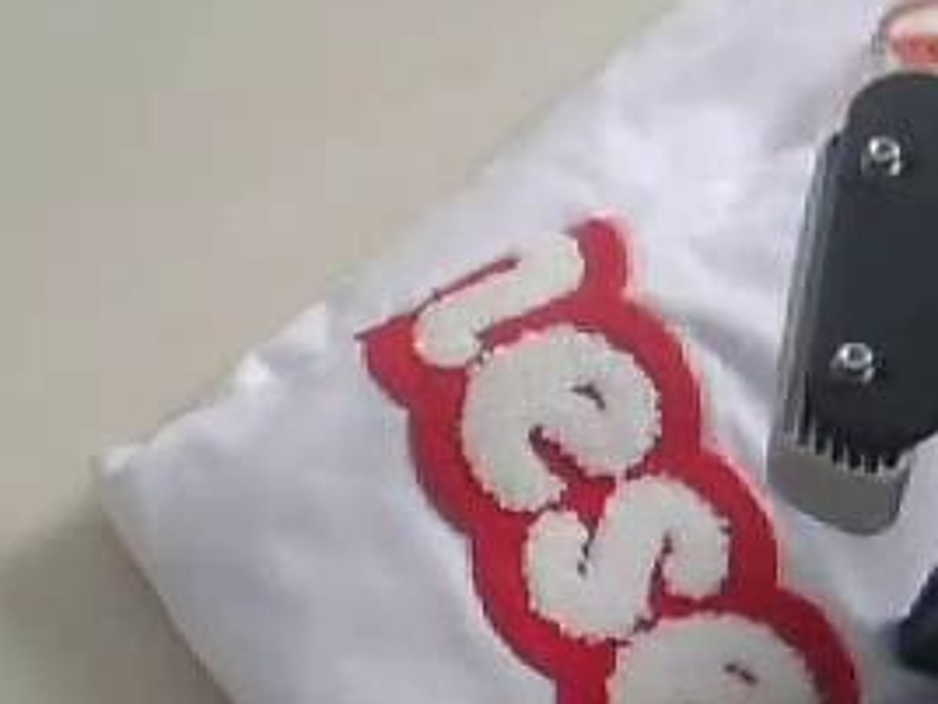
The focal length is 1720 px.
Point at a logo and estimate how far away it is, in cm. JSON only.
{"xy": [558, 446], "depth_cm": 39.9}
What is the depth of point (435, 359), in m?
0.406
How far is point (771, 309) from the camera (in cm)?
41.4
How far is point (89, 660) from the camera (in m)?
0.404
